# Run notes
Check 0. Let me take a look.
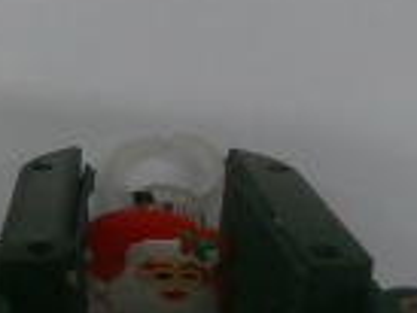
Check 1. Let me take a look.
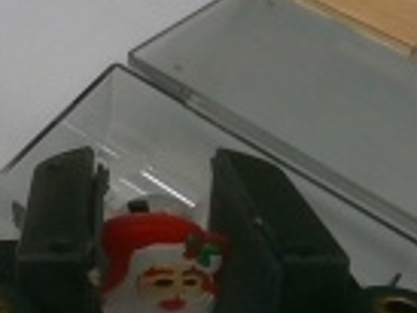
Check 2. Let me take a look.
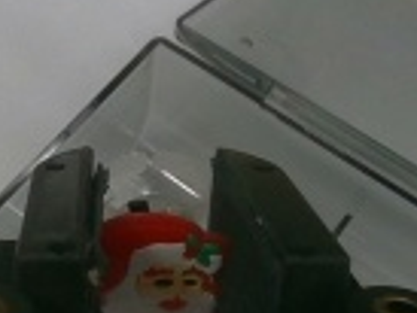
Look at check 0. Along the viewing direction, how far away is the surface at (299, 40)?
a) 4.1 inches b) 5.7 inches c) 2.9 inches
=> b
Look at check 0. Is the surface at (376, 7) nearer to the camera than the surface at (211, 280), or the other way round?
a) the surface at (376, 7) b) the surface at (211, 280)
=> b
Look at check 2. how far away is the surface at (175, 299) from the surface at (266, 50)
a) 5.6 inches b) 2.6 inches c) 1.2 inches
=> a
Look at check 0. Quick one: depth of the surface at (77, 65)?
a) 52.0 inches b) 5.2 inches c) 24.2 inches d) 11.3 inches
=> b
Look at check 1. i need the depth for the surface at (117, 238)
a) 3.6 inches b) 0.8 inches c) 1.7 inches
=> a
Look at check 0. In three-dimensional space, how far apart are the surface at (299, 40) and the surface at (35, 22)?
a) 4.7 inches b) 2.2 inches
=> b
